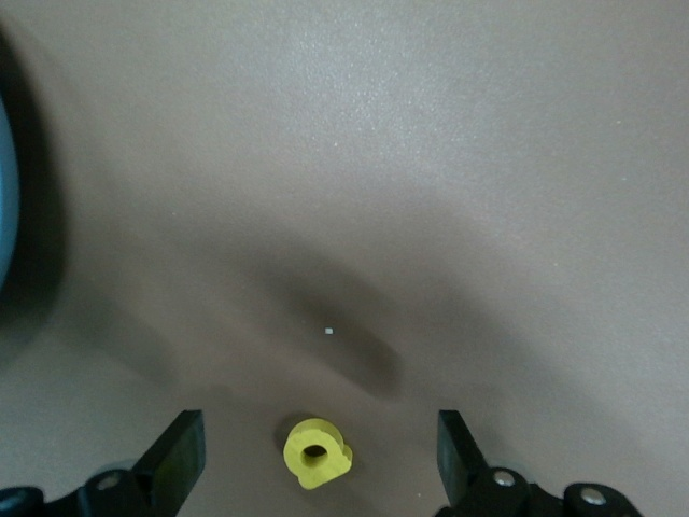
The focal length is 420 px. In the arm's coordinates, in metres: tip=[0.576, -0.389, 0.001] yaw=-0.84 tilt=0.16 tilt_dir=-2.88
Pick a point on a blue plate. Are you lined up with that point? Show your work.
Blue plate: at (8, 158)
Spot straight below the gripper: (324, 409)
Error right in the picture ≈ -0.099 m
Error up in the picture ≈ 0.102 m
Picture right, in the arm's axes = (cos(yaw), sin(yaw)) = (cos(-0.84), sin(-0.84)) = (0.667, -0.745)
Picture up, in the arm's axes = (-sin(yaw), cos(yaw)) = (0.745, 0.667)
Move = error right * picture right + error up * picture up = -0.099 * (0.667, -0.745) + 0.102 * (0.745, 0.667) = (0.010, 0.142) m
New position = tip + move = (0.576, -0.389) + (0.010, 0.142) = (0.586, -0.247) m
Distance to move = sqrt(0.010^2 + 0.142^2) = 0.142 m
Lined up (within 0.02 m)? 0.142 >= 0.02, so no
